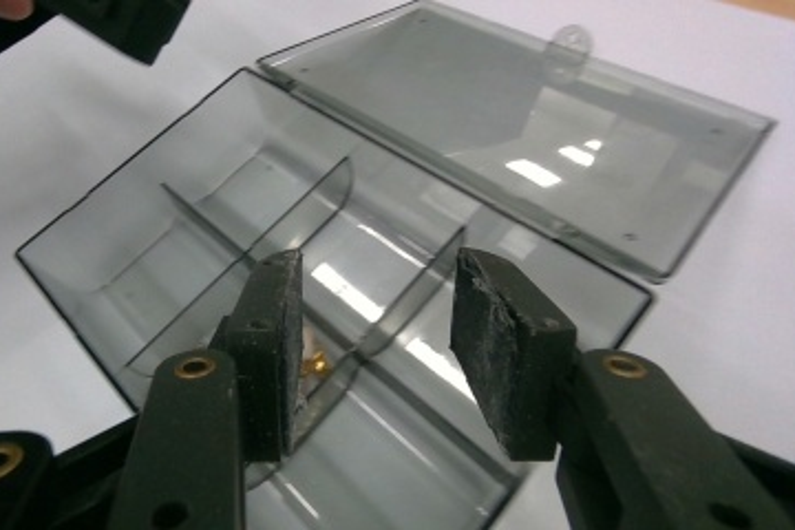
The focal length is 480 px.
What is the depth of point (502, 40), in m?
0.256
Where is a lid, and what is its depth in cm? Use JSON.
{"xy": [603, 153], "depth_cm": 20.7}
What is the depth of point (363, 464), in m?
0.162
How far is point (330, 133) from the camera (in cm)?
24.3
